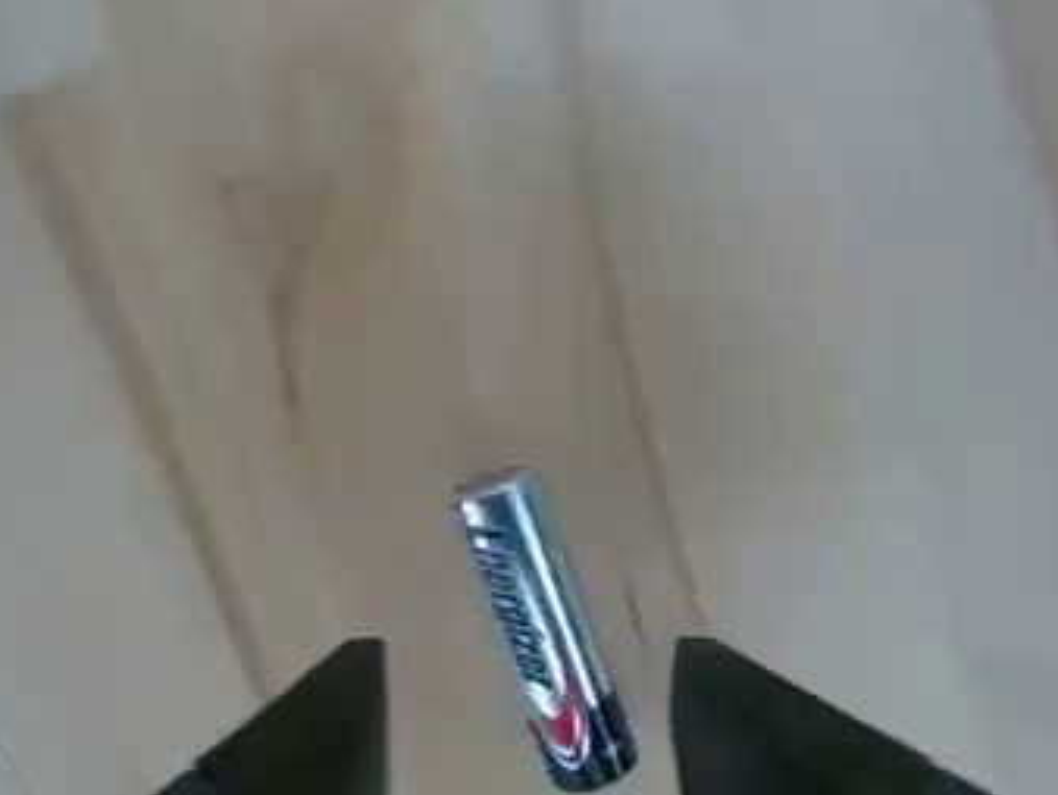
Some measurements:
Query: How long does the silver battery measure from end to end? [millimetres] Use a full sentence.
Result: The longest side of the silver battery is approximately 51 millimetres.
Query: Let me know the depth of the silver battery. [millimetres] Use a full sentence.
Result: The silver battery has a depth from the camera of 155 millimetres.
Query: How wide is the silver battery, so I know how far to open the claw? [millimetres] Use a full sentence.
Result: The estimated width of the silver battery is 13 millimetres.
